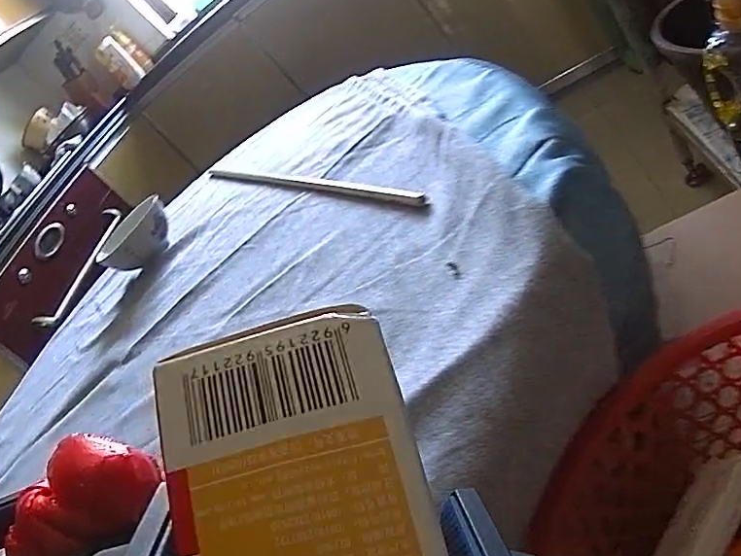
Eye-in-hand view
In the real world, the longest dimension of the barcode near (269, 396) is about 31 millimetres.
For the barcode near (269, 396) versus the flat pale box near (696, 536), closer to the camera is the barcode.
